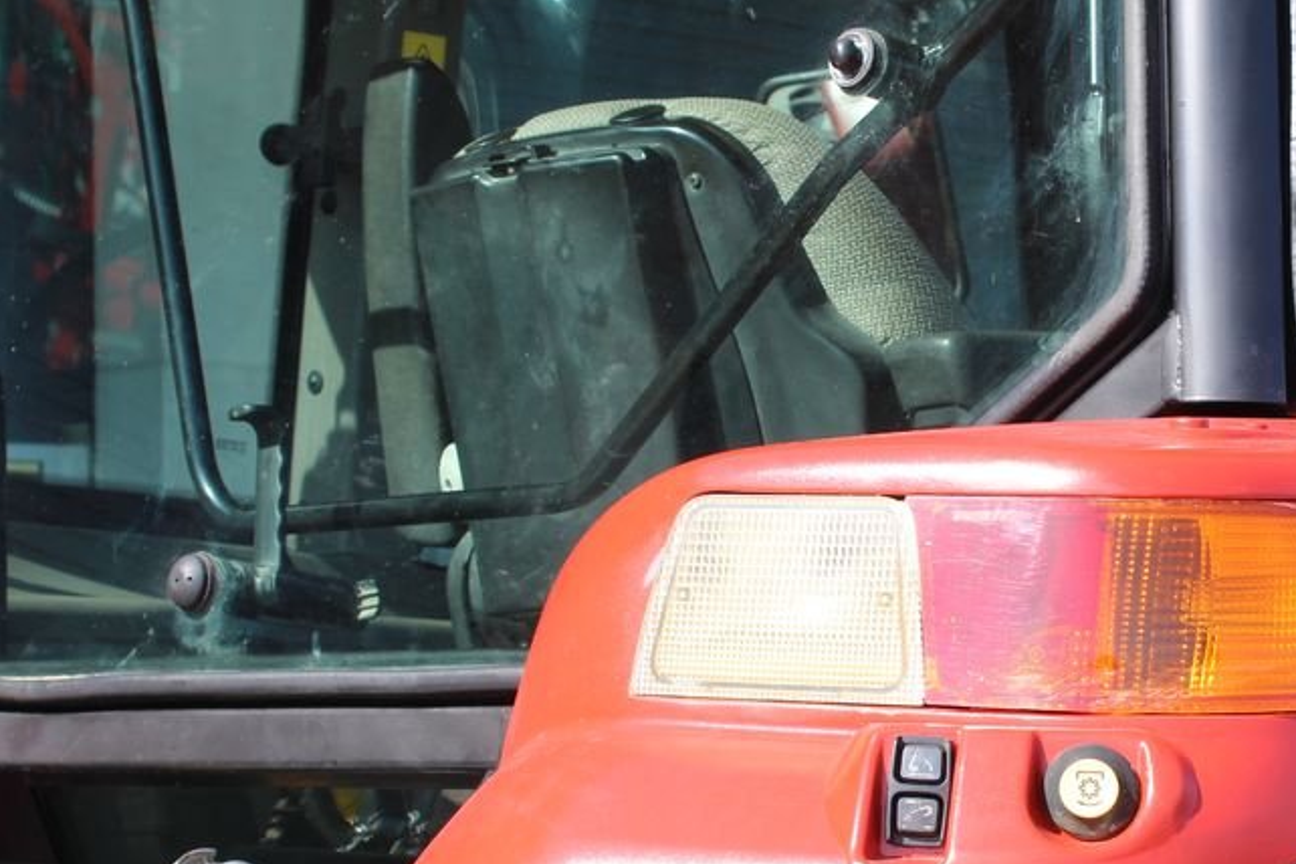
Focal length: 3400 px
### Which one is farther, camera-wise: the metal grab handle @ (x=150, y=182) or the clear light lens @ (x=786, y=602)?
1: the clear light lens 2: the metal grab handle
2: the metal grab handle

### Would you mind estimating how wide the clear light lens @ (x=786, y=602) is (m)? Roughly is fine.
0.1 m.

